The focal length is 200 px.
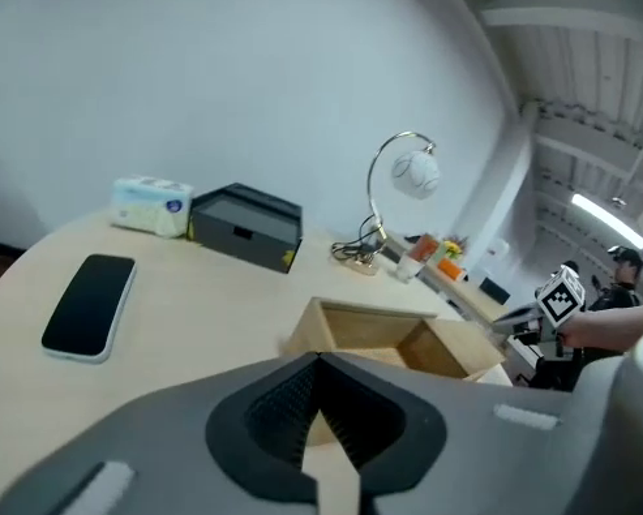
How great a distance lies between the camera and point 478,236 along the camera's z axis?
1690mm

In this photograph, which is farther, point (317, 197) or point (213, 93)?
point (317, 197)

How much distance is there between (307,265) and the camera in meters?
0.451

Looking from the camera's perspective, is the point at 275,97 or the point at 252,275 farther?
the point at 275,97

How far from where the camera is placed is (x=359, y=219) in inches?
51.57

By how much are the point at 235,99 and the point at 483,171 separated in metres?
2.296

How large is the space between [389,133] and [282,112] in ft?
2.181

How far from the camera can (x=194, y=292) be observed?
24.5 centimetres

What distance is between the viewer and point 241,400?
0.056 m

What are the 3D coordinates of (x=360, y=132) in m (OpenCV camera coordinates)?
(0.227, -0.715, 1.012)

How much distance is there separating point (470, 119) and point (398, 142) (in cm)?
92.0

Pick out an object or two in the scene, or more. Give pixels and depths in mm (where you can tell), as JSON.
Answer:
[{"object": "box", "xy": [395, 340], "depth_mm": 294}, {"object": "phone", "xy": [93, 304]}]

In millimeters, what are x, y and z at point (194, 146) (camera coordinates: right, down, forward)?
(-565, -508, 727)

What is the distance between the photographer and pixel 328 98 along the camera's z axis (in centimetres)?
85.0

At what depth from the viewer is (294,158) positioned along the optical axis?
94.6cm

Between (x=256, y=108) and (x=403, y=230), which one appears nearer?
(x=256, y=108)

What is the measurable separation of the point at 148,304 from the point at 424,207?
179.5 centimetres

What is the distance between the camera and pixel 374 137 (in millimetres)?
1059
